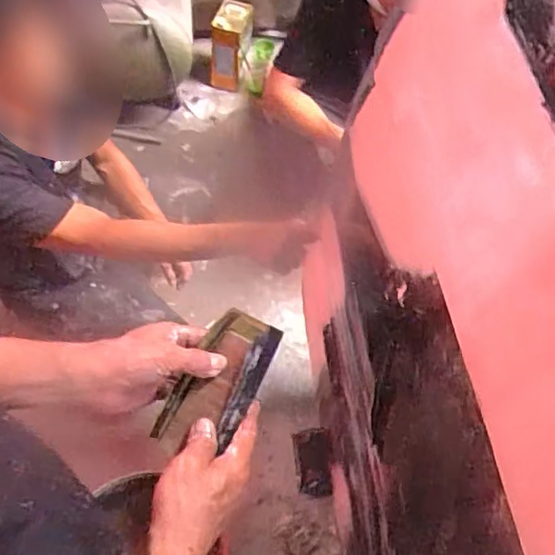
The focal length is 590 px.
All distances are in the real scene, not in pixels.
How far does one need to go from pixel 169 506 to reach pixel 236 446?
8.1 cm

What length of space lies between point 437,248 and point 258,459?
1.043 metres

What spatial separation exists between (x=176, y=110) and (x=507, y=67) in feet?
5.511

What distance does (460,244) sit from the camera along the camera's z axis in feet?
1.613

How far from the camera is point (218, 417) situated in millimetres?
553

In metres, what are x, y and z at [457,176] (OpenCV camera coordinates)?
(0.150, -0.084, 0.491)

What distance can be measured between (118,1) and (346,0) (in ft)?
2.329

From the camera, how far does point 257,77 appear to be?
6.661 feet

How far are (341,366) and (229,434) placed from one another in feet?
0.868

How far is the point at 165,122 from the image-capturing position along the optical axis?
1995 millimetres

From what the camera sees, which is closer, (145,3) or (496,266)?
(496,266)

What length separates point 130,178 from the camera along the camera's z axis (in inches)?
53.66

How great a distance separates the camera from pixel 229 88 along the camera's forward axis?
6.861 feet

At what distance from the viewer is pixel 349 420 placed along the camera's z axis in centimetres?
75.1

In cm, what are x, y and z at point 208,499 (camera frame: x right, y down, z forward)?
(-5.4, 17.4, 47.3)

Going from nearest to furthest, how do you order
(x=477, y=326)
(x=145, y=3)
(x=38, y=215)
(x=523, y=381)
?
(x=523, y=381), (x=477, y=326), (x=38, y=215), (x=145, y=3)

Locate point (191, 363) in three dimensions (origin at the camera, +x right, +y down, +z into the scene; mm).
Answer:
(-78, 78, 543)

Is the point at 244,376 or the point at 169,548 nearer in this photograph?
the point at 169,548

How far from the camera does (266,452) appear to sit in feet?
4.722

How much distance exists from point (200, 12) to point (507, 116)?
6.403 feet

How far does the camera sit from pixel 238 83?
6.815 ft

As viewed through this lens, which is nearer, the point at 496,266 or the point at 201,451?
the point at 496,266

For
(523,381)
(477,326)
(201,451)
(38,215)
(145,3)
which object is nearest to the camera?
(523,381)
